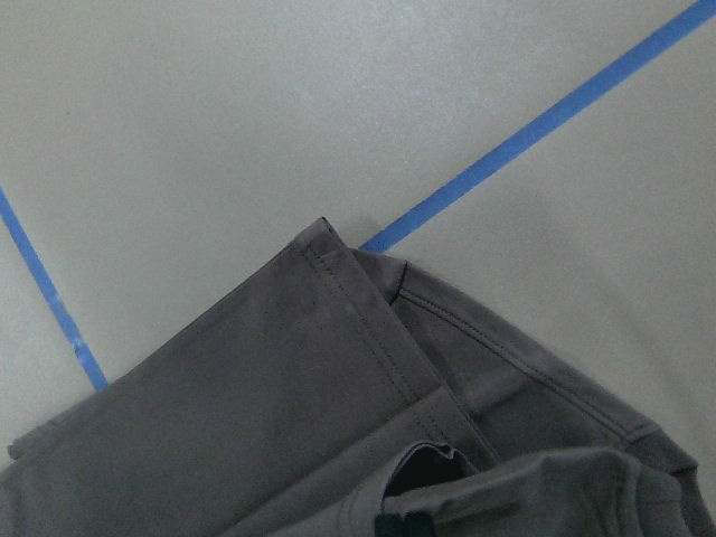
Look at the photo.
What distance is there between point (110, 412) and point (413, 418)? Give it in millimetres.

180 mm

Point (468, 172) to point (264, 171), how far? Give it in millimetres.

112 mm

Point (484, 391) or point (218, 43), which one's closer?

point (484, 391)

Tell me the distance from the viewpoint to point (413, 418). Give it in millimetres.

260 mm

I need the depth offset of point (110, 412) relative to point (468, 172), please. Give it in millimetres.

42 mm

